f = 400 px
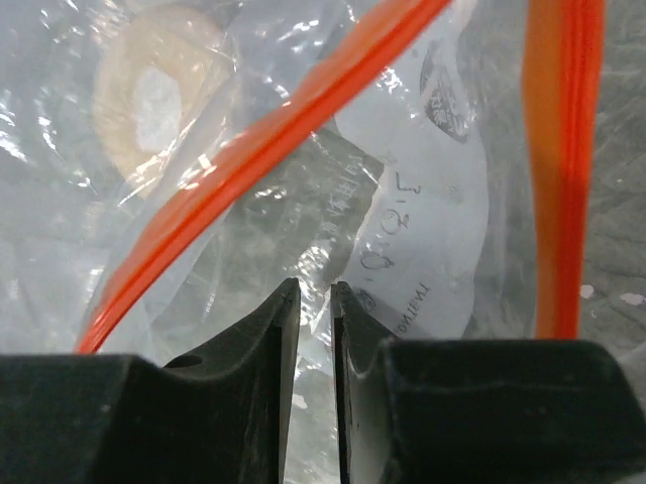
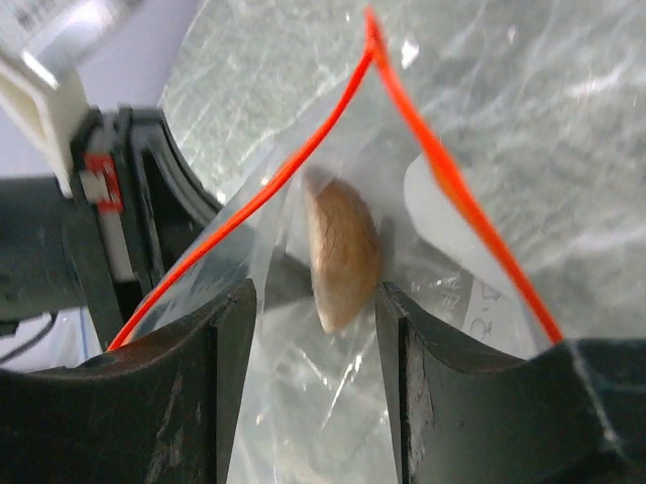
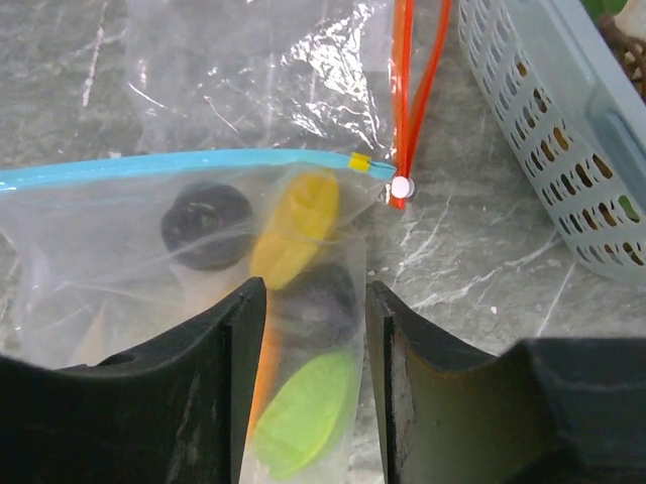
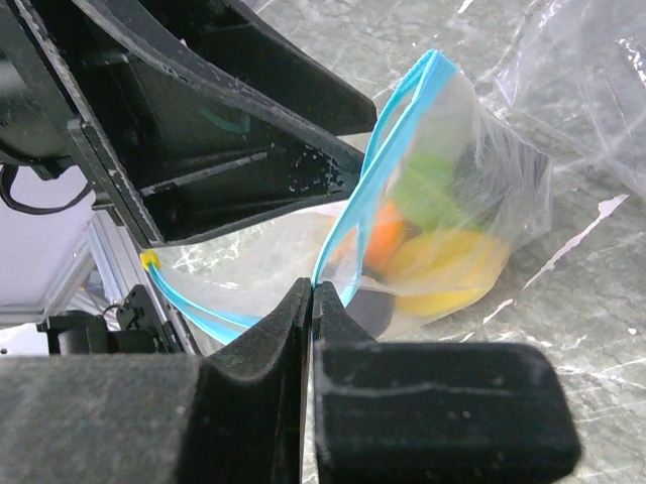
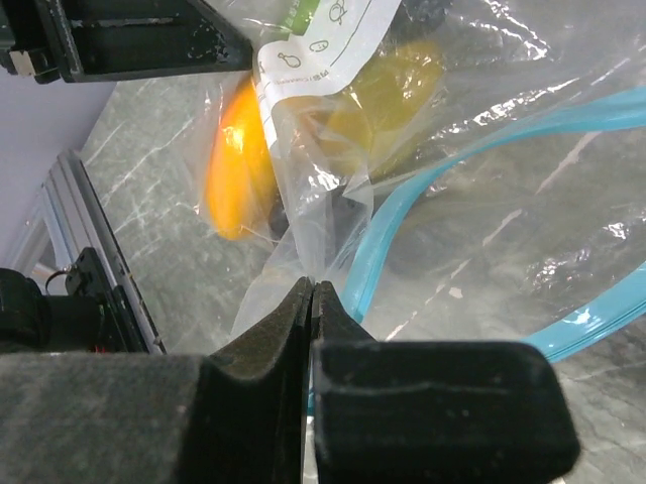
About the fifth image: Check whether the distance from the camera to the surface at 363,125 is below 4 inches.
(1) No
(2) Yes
1
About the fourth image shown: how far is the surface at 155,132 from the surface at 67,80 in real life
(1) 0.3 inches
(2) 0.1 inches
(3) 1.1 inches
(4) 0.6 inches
3
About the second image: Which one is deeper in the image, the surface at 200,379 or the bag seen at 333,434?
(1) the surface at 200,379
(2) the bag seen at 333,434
2
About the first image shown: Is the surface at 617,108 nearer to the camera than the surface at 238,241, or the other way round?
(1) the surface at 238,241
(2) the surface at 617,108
2
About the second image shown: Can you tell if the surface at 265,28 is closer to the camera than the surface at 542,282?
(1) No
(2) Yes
1
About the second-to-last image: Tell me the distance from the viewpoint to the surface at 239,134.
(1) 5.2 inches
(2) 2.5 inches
1
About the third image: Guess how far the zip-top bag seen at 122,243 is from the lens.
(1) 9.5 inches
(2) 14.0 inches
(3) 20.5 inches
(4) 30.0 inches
2
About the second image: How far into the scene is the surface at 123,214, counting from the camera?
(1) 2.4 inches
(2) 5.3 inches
2
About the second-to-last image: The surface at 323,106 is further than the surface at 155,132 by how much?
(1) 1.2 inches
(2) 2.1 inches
2
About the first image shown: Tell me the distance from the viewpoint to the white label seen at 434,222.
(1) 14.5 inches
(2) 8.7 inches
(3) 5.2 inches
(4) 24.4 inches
3
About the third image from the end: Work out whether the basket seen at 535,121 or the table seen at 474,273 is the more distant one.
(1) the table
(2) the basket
1
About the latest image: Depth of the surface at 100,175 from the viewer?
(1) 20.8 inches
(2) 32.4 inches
1
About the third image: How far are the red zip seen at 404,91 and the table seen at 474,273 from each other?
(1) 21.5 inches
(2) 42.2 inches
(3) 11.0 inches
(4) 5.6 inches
4
